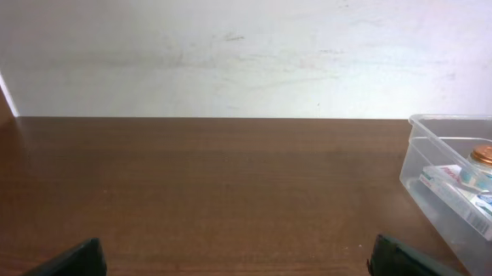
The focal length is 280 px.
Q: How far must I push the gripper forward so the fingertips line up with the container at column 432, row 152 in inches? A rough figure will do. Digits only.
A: 9
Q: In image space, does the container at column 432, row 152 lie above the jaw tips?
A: yes
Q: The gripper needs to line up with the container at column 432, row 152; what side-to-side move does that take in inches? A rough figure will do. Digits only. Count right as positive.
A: 9
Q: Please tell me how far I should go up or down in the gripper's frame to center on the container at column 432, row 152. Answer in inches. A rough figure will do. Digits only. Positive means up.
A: -3
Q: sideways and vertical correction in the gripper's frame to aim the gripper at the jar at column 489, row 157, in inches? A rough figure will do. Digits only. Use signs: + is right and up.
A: [12, -3]
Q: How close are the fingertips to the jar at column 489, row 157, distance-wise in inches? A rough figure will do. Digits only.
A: 15
